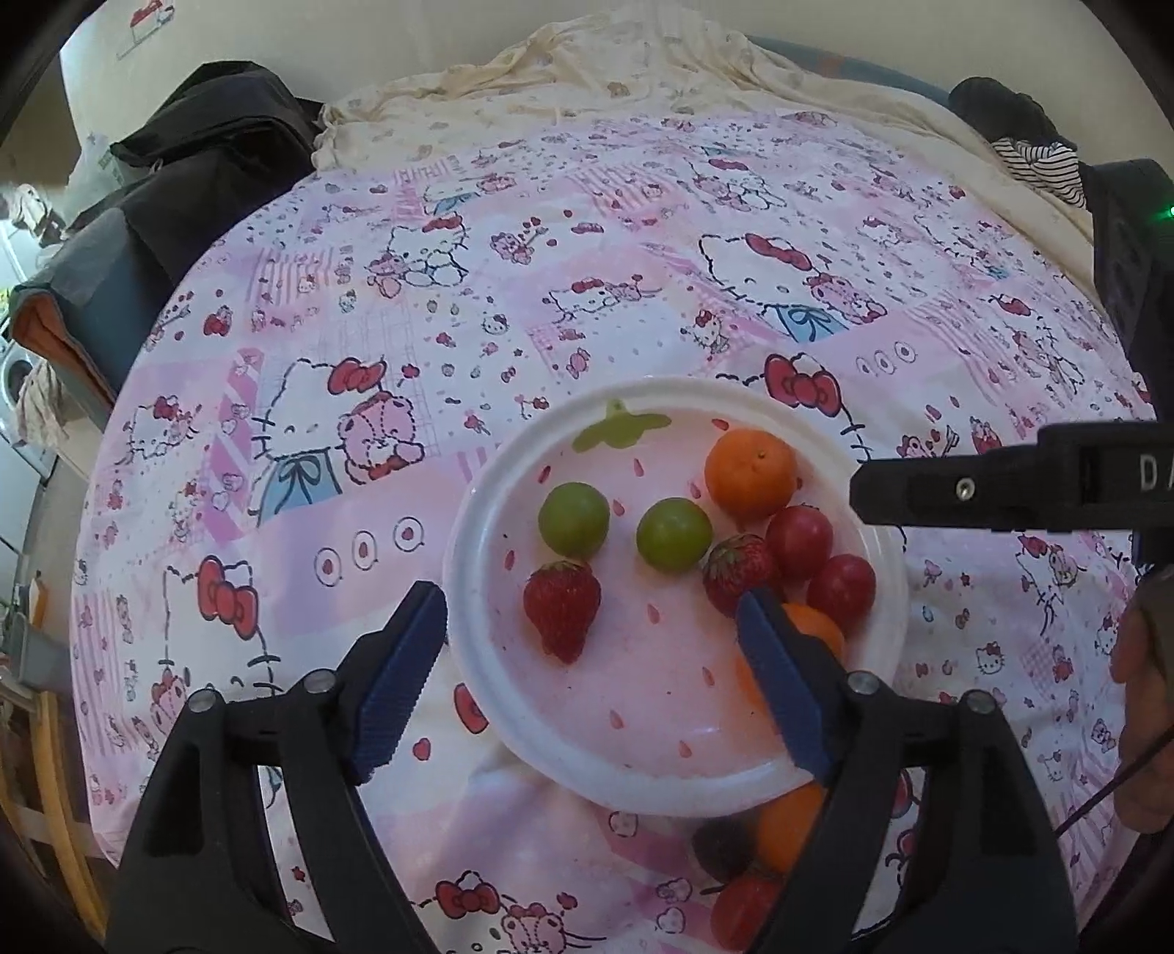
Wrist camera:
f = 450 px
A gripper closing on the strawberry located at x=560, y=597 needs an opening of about 29 millimetres.
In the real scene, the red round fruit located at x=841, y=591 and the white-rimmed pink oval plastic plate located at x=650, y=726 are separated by 93 millimetres, point to point.
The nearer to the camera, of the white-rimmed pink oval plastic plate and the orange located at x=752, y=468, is the white-rimmed pink oval plastic plate.
